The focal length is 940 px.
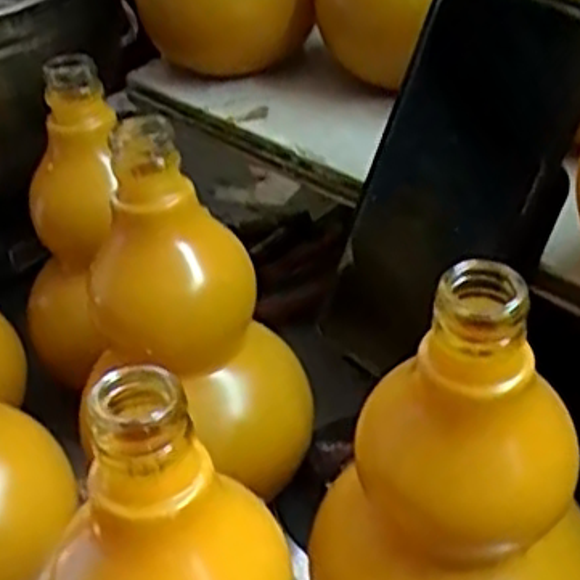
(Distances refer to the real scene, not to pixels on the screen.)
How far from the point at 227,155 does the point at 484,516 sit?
1.437 ft

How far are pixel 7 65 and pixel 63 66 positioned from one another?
3.28 inches

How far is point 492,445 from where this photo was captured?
280mm

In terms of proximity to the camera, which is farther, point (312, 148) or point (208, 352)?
point (312, 148)

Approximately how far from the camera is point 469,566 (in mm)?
304

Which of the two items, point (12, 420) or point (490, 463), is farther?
point (12, 420)

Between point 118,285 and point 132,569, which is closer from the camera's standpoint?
point 132,569

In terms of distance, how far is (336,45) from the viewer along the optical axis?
0.475 meters

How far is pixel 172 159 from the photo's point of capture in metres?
0.355

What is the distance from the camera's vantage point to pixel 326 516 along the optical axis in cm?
34.8

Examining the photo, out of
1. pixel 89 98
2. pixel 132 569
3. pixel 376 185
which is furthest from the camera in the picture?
pixel 89 98

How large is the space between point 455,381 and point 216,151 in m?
0.437

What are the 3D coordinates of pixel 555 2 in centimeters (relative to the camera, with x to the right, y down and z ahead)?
(9.2, -10.0, 33.0)

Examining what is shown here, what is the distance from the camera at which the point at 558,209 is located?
0.345 m

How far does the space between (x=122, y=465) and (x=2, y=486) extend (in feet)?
0.517

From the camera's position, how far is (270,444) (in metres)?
0.399

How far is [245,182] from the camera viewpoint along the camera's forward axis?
71.1 cm

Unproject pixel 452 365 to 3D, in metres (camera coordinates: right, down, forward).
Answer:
(0.045, 0.021, 0.266)

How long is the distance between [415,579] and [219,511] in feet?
0.337

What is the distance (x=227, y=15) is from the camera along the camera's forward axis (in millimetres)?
537

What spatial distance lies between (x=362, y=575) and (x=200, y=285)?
12.6 centimetres

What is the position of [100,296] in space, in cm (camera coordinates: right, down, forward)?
(-7.5, 0.3, 36.8)

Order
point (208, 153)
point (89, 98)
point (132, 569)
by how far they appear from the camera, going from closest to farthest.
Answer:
point (132, 569), point (89, 98), point (208, 153)
